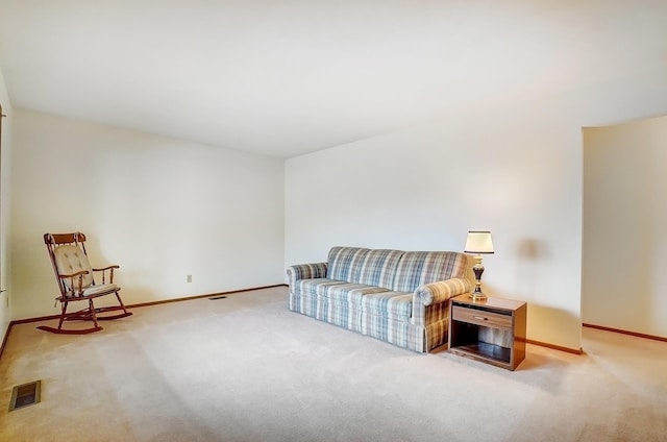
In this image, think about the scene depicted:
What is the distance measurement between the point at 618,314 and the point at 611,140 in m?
1.99

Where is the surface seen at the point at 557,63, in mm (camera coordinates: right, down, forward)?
(1776, -1254, 2611)

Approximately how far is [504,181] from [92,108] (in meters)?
4.70

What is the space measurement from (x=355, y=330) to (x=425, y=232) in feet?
4.98

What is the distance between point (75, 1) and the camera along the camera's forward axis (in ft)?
6.44

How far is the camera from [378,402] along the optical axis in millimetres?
2123

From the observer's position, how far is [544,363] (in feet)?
9.18

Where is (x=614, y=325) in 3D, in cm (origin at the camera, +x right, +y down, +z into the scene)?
(321, 120, 376)

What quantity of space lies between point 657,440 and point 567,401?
17.0 inches

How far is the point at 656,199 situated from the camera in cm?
351

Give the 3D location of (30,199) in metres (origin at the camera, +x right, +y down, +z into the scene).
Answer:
(-3.62, -0.26, 3.93)

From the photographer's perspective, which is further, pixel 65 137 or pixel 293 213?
pixel 293 213

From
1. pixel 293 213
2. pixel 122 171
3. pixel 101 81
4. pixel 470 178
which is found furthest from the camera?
pixel 293 213

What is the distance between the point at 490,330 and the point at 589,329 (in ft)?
5.27

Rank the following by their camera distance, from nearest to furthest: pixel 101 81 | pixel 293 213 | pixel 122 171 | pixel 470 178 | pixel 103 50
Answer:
pixel 103 50, pixel 101 81, pixel 470 178, pixel 122 171, pixel 293 213

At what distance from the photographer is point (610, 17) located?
6.68 feet

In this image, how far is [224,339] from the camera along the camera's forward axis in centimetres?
330

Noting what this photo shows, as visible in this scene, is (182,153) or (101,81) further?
(182,153)

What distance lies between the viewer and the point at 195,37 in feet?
7.55

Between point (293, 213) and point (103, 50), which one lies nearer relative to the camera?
point (103, 50)

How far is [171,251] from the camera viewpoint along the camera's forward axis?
5008 millimetres

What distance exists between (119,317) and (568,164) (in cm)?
522

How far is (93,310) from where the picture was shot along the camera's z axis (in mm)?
3637
